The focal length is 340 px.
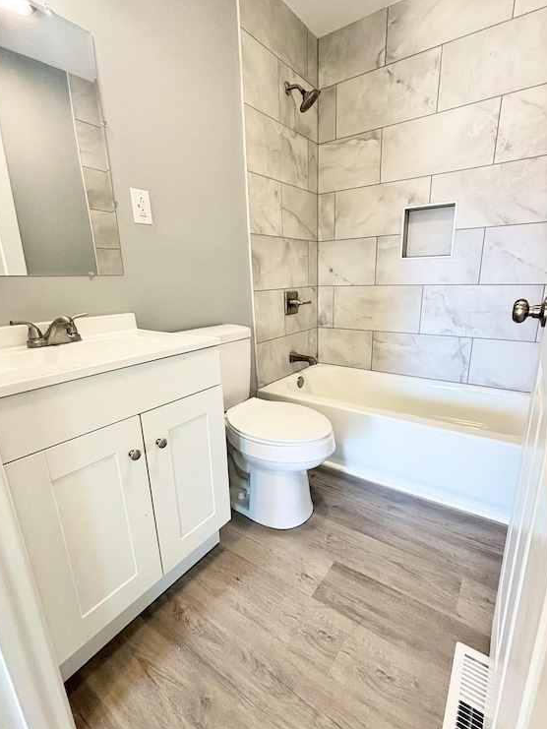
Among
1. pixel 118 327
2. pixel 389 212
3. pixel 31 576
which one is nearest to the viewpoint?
pixel 31 576

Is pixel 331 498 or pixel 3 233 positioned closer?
pixel 3 233

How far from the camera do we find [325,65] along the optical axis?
218 centimetres

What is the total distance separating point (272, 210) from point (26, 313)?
139 cm

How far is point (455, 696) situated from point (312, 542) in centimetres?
65

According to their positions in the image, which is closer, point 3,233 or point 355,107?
point 3,233

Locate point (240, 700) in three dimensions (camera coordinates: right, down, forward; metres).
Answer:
(-0.09, 0.91, 0.92)

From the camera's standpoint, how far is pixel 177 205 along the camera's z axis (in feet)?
5.07

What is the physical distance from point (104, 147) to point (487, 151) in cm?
182

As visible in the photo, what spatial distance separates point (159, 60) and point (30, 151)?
678mm

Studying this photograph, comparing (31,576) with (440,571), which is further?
(440,571)

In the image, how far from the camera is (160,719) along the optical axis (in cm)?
89

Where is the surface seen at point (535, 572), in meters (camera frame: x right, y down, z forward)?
(0.32, 0.25, 0.40)

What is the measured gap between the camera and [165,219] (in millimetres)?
1510

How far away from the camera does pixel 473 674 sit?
0.93 meters

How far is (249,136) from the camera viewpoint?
5.99 feet

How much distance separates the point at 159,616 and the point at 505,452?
146cm

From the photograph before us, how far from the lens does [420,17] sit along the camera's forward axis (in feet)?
5.96

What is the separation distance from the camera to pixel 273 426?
1456 mm

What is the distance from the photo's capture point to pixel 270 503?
152 centimetres

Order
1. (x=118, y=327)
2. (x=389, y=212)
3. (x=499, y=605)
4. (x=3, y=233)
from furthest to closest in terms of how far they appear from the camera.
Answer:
(x=389, y=212), (x=118, y=327), (x=3, y=233), (x=499, y=605)

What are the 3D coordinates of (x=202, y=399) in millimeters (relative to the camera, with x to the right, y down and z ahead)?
(-240, 121, 1174)

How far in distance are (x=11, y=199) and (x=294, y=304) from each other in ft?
4.81
